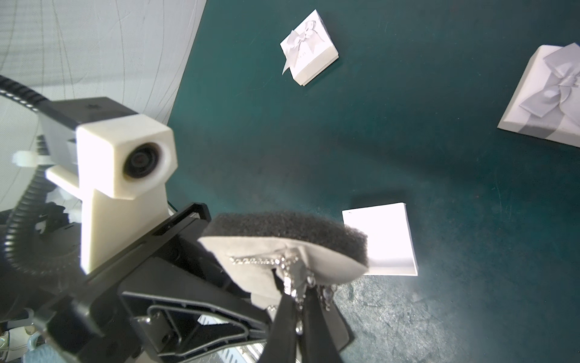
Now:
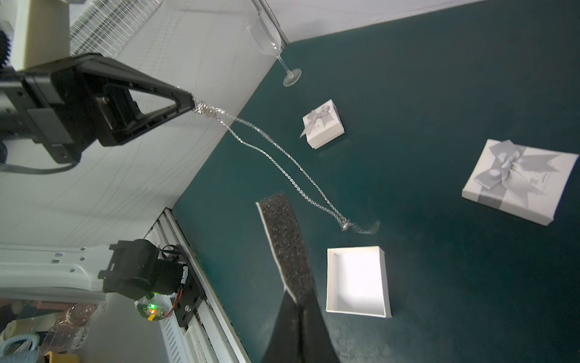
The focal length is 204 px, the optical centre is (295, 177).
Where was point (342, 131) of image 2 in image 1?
[335, 56]
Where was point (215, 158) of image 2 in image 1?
[182, 113]
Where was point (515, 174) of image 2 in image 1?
[577, 91]
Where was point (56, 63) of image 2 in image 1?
moved
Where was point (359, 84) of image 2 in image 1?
out of view
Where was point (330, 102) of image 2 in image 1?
[314, 14]
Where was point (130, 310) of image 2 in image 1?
hidden
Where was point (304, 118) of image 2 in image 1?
[284, 44]
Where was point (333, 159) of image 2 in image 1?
[329, 96]
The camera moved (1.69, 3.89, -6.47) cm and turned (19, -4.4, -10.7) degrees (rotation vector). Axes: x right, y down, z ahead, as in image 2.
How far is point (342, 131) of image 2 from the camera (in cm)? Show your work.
Same point in image 1: (335, 56)
Lens distortion: small, but non-square pixels can throw off triangulation
Depth by eye ~ 42.2 cm
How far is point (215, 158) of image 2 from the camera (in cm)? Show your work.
Same point in image 1: (182, 113)
Lens distortion: small
Corrected for the turn = (182, 113) rotated by (-19, 4.4, 10.7) degrees = (214, 167)
Disparity in y = 167 - 158 = 9 px, too small to triangulate
Depth by eye ~ 68.1 cm
